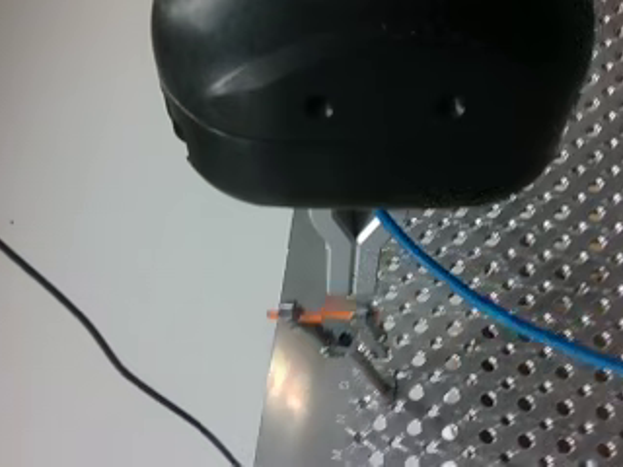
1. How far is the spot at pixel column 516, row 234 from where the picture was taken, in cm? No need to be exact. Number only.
37
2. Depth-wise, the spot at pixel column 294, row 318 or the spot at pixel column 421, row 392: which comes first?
spot at pixel column 294, row 318
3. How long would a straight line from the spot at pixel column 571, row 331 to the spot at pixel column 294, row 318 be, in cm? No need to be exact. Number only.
20
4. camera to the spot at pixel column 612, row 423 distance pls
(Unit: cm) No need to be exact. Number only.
31
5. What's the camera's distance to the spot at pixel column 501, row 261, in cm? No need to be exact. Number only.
36
